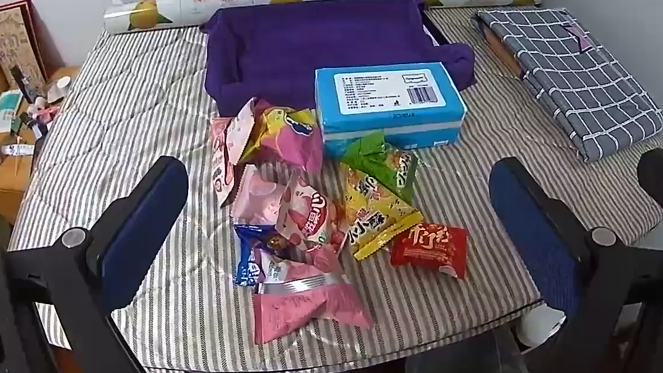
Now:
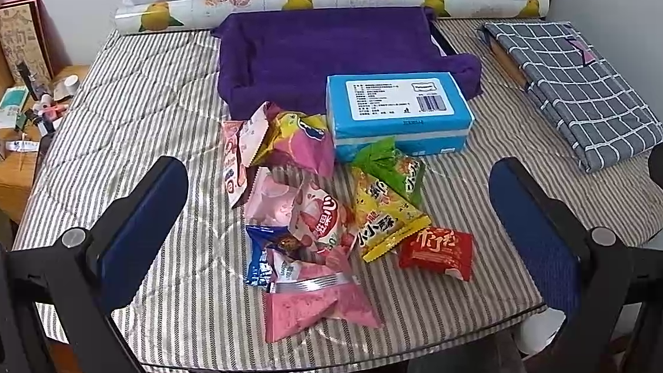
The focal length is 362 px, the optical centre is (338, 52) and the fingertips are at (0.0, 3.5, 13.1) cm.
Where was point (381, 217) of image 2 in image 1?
[371, 214]
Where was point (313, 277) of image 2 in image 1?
[302, 277]
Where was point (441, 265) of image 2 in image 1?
[434, 262]
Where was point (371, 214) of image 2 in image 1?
[360, 211]
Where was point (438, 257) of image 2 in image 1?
[431, 254]
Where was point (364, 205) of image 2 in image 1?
[353, 202]
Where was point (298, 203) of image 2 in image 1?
[287, 201]
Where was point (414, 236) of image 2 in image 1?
[406, 233]
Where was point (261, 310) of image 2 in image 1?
[251, 311]
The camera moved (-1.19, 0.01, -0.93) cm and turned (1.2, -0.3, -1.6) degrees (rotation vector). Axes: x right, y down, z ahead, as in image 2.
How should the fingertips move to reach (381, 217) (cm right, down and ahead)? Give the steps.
Same point in image 1: (371, 214)
Lens distortion: too large to triangulate
Estimated depth ≈ 29.5 cm
Right of the camera ≈ 3.8 cm
Down from the camera ≈ 14.6 cm
From the fingertips = (right, down, depth) − fingertips = (3.8, 14.6, 29.5) − (0.0, 3.5, 13.1) = (3.8, 11.1, 16.4) cm
Is that point where the fingertips would close? no
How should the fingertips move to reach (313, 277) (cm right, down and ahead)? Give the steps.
Same point in image 1: (302, 277)
Lens distortion: too large to triangulate
Estimated depth ≈ 23.5 cm
Right of the camera ≈ -1.9 cm
Down from the camera ≈ 17.0 cm
From the fingertips = (right, down, depth) − fingertips = (-1.9, 17.0, 23.5) − (0.0, 3.5, 13.1) = (-1.9, 13.5, 10.4) cm
Is that point where the fingertips would close? no
